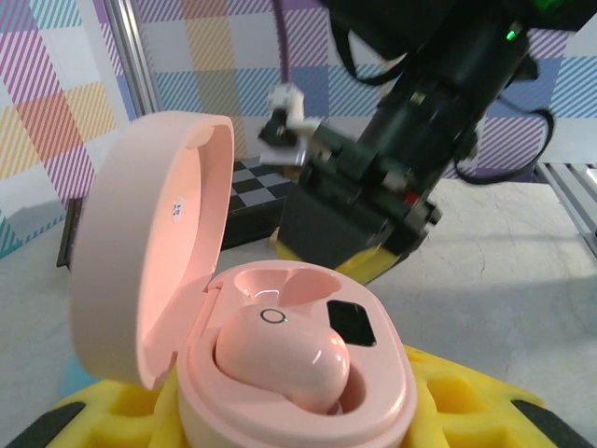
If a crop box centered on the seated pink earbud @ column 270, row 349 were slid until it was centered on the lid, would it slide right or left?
left
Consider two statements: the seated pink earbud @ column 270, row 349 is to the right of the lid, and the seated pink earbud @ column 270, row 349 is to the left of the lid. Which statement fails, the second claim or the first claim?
the second claim
